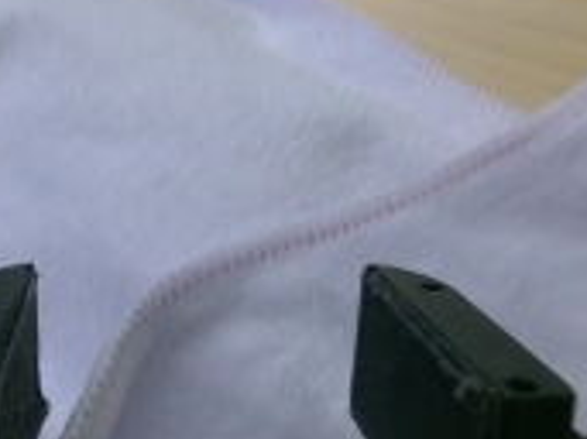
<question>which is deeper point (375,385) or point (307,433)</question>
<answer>Point (307,433).</answer>
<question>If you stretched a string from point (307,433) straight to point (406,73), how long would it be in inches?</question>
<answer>Approx. 4.5 inches.</answer>
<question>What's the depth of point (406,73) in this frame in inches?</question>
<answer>Approx. 8.3 inches.</answer>
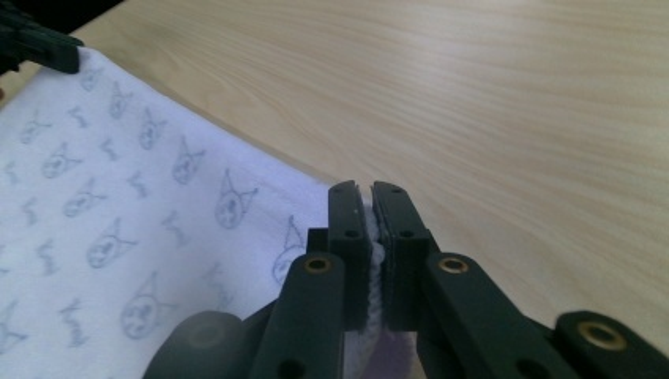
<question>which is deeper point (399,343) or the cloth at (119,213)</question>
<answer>The cloth at (119,213).</answer>
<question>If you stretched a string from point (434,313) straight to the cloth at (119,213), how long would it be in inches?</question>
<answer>Approx. 7.8 inches.</answer>
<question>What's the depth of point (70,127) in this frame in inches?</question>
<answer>Approx. 10.3 inches.</answer>
